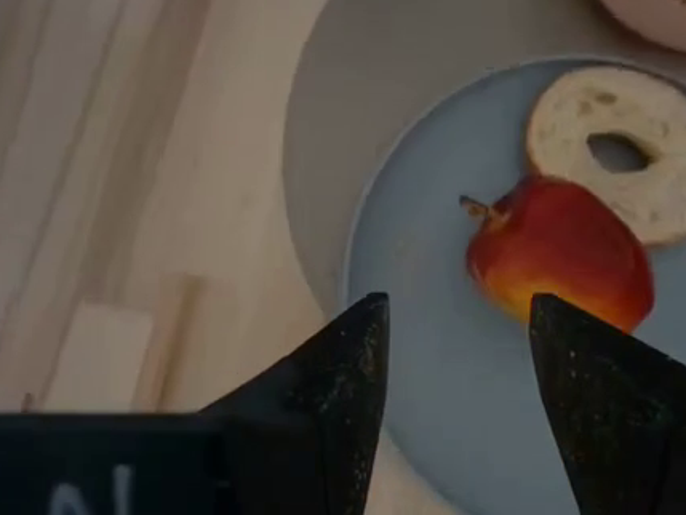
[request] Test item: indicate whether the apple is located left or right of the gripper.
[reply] I'm going with right.
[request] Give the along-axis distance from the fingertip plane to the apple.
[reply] Approx. 11 centimetres.
